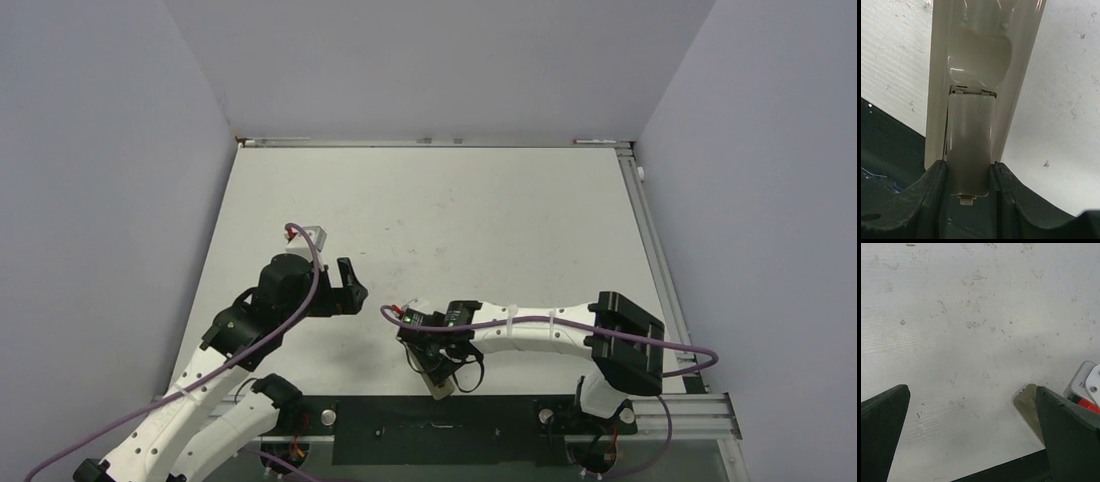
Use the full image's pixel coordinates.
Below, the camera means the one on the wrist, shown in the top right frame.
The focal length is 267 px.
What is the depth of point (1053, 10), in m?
0.129
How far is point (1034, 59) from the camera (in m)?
0.144
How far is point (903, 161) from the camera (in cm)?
20.0
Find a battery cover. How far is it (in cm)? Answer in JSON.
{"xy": [968, 135], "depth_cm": 13.2}
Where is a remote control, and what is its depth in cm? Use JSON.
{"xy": [987, 52], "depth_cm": 12.1}
